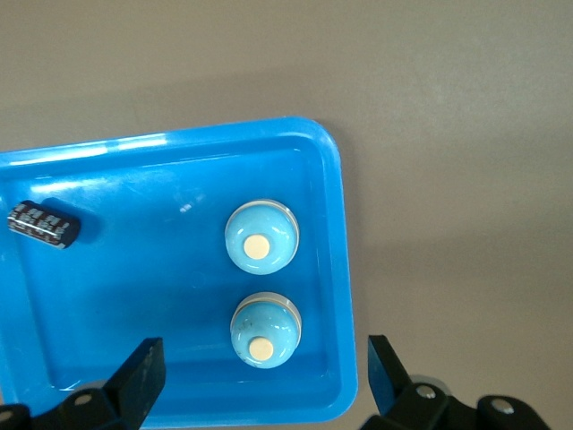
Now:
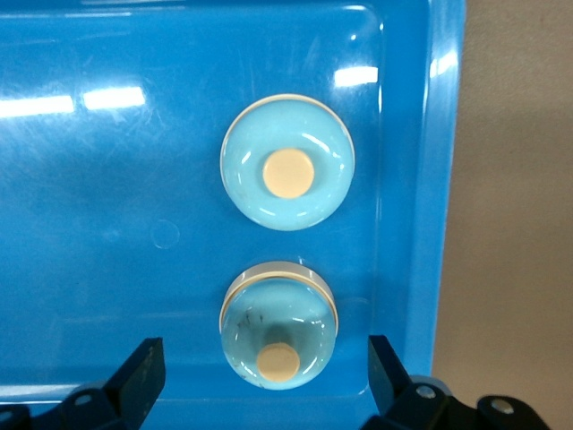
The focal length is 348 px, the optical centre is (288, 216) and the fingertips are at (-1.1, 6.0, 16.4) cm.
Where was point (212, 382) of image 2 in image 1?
[229, 370]
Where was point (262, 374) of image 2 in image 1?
[252, 357]
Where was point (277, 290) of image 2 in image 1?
[261, 308]
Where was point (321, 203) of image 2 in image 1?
[277, 260]
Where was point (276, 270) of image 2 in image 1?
[260, 297]
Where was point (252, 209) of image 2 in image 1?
[243, 265]
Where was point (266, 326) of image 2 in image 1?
[254, 329]
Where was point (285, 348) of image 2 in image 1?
[264, 341]
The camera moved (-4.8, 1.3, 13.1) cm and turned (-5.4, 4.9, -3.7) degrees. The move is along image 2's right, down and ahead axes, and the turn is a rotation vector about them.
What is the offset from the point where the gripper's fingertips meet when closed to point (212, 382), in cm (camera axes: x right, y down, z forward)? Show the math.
In image 1: (229, 370)
Lens distortion: small
Corrected for the turn = (229, 370) rotated by (5.4, -4.9, 3.7) degrees = (192, 330)
Shift in y = 330 - 382 = -52 px
Pixels from centre = 330 - 216 = 114 px
Depth = (focal length * move down - pixels from centre * move ahead) / shift = (348 * 1.3 - 114 * 13.1) / (-52) = (452.4 - 1493.4) / (-52) = -1041 / (-52) = 20.0 cm
Right of the camera ~ -4.4 cm
Down from the camera ~ 9.7 cm
Offset = (right, down, depth) - fingertips = (-4.4, 9.7, 20.0) - (-1.1, 6.0, 16.4) = (-3.3, 3.7, 3.6) cm
If I closed now, would that point be between the fingertips? no
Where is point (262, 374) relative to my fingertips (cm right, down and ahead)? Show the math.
In image 1: (252, 357)
Lens distortion: small
Corrected for the turn = (252, 357) rotated by (5.4, -4.9, 3.7) degrees = (215, 318)
Shift in y = 318 - 374 = -56 px
Pixels from centre = 318 - 216 = 102 px
Depth = (focal length * move down - pixels from centre * move ahead) / shift = (348 * 1.3 - 102 * 13.1) / (-56) = (452.4 - 1336.2) / (-56) = -883.8 / (-56) = 15.8 cm
Right of the camera = (x - centre x) * depth / focal length = (262 - 288) * 15.8 / 348 = -1.2 cm
Down from the camera = (y - centre y) * depth / focal length = (374 - 216) * 15.8 / 348 = 7.2 cm
Offset = (right, down, depth) - fingertips = (-1.2, 7.2, 15.8) - (-1.1, 6.0, 16.4) = (-0.1, 1.2, -0.6) cm
If I closed now, would that point be between the fingertips? maybe
